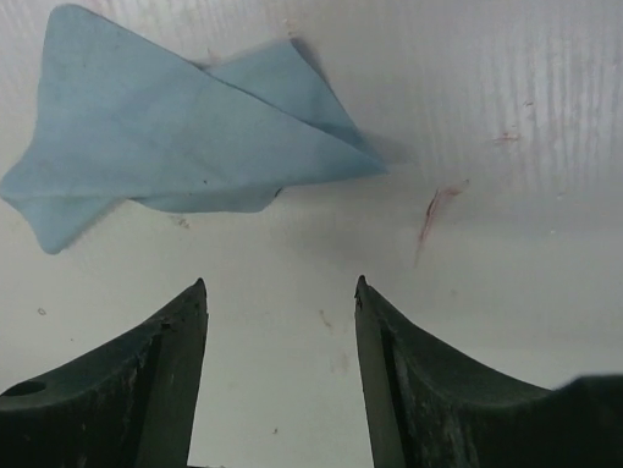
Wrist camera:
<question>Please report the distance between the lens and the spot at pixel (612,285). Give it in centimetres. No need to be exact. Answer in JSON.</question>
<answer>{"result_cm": 17}</answer>
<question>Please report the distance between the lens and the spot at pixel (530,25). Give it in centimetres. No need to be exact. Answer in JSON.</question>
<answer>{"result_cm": 14}</answer>
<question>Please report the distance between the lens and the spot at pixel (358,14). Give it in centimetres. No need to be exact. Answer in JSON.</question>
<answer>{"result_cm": 14}</answer>
